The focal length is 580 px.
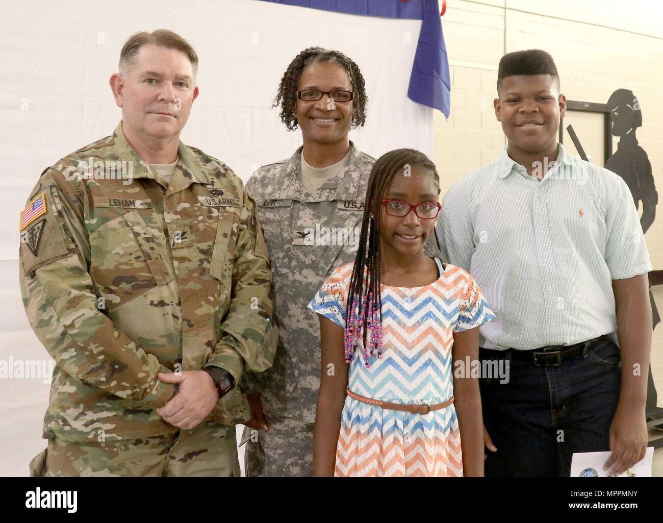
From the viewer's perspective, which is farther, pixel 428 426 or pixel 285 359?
pixel 285 359

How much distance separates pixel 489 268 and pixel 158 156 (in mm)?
986

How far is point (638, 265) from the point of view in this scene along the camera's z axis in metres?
1.62

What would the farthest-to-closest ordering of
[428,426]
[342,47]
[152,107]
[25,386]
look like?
[342,47], [25,386], [152,107], [428,426]

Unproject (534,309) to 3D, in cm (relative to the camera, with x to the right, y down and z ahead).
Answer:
(56, 13, 159)

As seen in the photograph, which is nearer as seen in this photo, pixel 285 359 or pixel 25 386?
pixel 285 359

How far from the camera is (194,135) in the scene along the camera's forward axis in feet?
8.61

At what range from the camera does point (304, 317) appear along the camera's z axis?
177cm

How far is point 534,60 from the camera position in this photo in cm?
160

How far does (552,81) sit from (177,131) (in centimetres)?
106

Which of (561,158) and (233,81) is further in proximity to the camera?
(233,81)

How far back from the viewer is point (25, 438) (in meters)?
2.41

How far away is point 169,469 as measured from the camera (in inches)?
60.6

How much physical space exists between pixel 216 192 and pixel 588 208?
1048 mm

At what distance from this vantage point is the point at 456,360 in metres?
1.41

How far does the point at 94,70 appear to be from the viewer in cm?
242

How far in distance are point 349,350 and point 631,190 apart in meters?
2.94

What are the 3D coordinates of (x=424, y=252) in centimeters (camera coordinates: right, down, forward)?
(26, -3, 165)

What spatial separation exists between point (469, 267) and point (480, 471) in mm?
579

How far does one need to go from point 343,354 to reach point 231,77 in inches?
68.3

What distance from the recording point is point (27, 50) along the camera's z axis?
230cm

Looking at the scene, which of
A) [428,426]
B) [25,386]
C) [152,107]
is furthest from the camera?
[25,386]

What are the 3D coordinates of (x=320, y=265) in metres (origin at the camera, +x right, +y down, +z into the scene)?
(-0.03, 0.01, 1.75)
